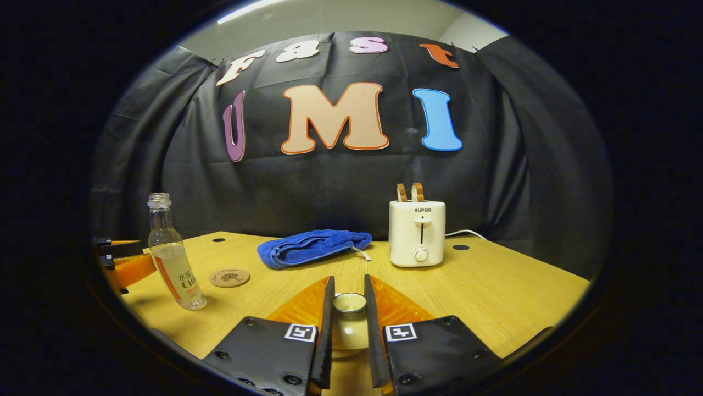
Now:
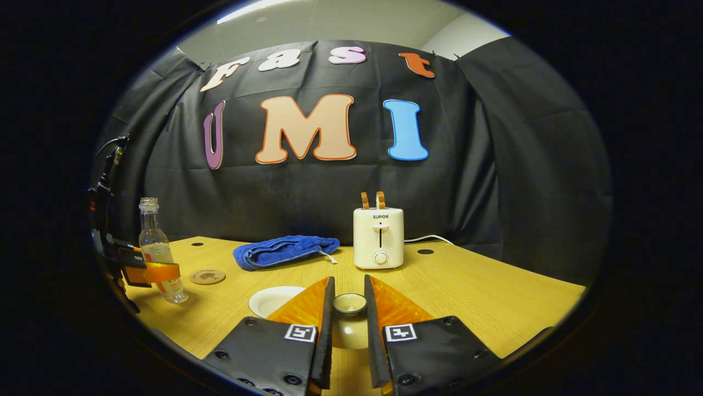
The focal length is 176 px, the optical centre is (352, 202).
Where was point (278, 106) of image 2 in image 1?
[302, 94]
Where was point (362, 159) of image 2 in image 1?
[395, 149]
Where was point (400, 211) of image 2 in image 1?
[442, 204]
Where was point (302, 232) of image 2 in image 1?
[332, 226]
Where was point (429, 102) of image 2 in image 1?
[458, 92]
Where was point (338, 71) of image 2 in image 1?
[361, 60]
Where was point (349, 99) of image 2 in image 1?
[377, 87]
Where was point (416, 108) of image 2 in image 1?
[446, 97]
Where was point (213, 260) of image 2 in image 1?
[236, 258]
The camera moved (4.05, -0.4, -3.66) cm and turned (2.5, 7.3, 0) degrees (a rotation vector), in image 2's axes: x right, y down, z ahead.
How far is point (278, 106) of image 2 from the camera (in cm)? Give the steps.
Same point in image 1: (302, 94)
Lens distortion: too large to triangulate
Depth ≈ 59.3 cm
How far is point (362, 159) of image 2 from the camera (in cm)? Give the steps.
Same point in image 1: (395, 149)
Lens distortion: too large to triangulate
Depth ≈ 66.5 cm
